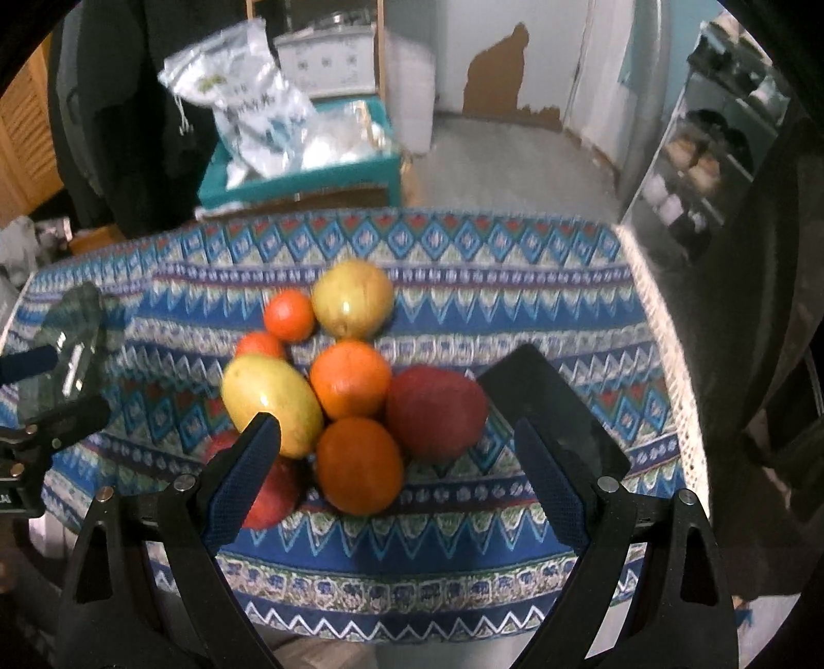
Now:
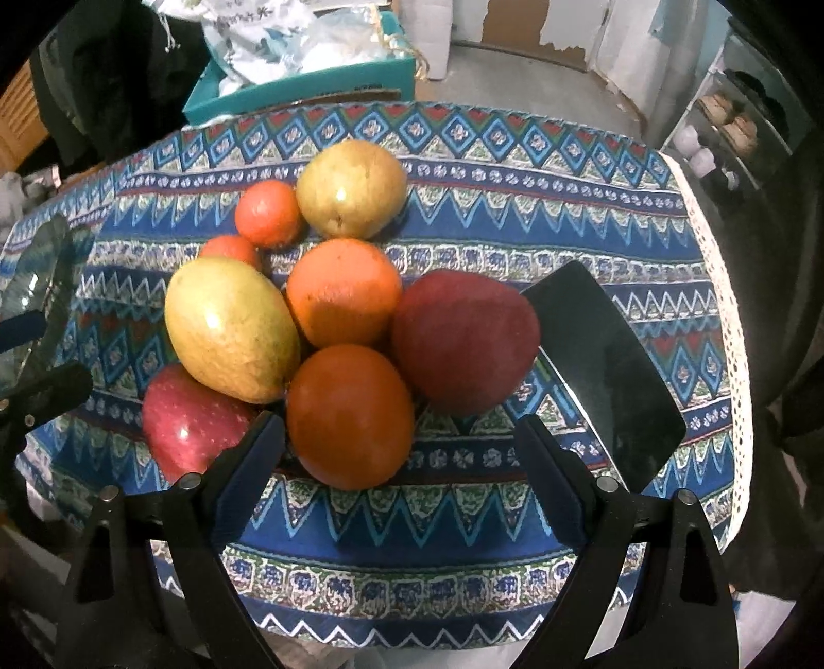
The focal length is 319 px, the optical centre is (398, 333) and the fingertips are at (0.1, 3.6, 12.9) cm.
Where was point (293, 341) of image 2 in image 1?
[318, 415]
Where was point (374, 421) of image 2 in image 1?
[375, 468]
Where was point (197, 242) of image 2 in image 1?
[228, 330]
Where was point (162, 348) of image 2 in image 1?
[204, 415]
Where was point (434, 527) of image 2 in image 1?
[421, 544]
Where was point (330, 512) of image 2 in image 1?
[344, 537]
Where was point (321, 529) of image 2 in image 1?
[337, 549]
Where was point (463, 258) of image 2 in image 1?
[438, 348]
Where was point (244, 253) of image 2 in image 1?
[275, 349]
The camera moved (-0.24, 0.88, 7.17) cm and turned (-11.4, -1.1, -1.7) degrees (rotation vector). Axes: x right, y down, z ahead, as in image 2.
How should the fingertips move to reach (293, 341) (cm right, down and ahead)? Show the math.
Same point in image 1: (318, 415)
Lens distortion: small
Corrected for the turn = (318, 415) rotated by (11.4, 1.1, 1.7) degrees = (325, 347)
Disparity in x = 325 − 293 = 32 px
Pixels from centre = 325 − 398 = -73 px
Depth = (focal length × move right − pixels from centre × move ahead) / disparity = (319 × (-0.24) − (-73) × 7.17) / 32 = (-76.56 − (-523.41)) / 32 = 446.85 / 32 = 14.0 cm
Right of the camera ≈ -4.8 cm
Down from the camera ≈ 0.4 cm
Offset = (right, down, depth) − fingertips = (-4.8, 0.4, 14.0) − (0.1, 3.6, 12.9) = (-4.9, -3.2, 1.1) cm
Would the fingertips close on that exact spot? no
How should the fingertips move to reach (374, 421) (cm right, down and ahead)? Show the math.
Same point in image 1: (375, 468)
Lens distortion: too large to triangulate
Depth by eye ≈ 11.9 cm
Right of the camera = (x − centre x) × depth / focal length = (374 − 398) × 11.9 / 319 = -0.9 cm
Down from the camera = (y − centre y) × depth / focal length = (421 − 333) × 11.9 / 319 = 3.3 cm
Offset = (right, down, depth) − fingertips = (-0.9, 3.3, 11.9) − (0.1, 3.6, 12.9) = (-1.0, -0.3, -1.0) cm
Would the fingertips close on that exact spot? yes
